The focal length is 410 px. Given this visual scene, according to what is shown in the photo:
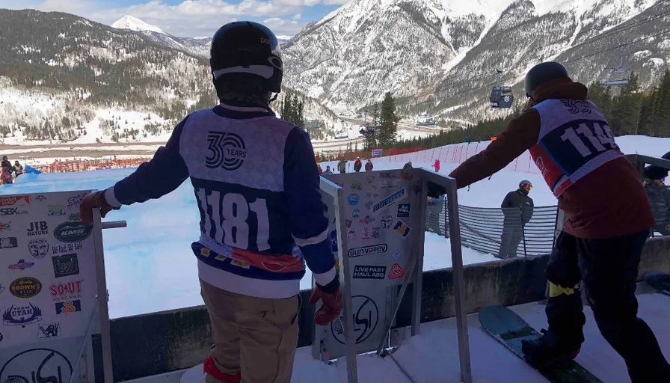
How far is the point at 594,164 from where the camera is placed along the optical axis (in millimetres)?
1931

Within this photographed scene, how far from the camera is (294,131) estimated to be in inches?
56.0

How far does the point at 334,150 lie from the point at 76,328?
77.1 m

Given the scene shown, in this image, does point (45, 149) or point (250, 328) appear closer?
point (250, 328)

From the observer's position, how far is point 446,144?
5916 centimetres

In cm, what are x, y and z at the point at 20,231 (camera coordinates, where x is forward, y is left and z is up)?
(199, 153, -20)

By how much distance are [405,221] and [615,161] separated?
1.15 meters

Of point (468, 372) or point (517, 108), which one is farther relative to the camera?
point (517, 108)

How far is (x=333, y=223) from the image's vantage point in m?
2.36

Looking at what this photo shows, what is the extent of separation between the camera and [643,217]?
6.39ft

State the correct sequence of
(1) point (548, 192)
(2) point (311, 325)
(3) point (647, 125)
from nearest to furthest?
(2) point (311, 325) → (1) point (548, 192) → (3) point (647, 125)

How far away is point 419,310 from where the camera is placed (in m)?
2.87

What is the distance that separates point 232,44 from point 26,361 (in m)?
2.04

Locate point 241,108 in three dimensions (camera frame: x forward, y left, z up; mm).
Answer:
(1451, 334, 297)

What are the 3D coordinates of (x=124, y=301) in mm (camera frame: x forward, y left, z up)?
(6062, 3133, -1630)

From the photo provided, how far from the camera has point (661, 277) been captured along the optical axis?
3551 millimetres

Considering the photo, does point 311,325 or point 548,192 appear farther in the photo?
point 548,192

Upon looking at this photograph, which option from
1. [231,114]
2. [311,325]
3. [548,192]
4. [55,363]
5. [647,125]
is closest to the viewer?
[231,114]

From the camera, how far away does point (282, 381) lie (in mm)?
1523

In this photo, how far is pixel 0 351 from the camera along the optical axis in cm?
209

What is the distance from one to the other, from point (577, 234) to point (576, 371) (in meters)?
1.00

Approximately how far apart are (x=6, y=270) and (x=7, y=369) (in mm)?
566

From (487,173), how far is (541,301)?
6.46 ft
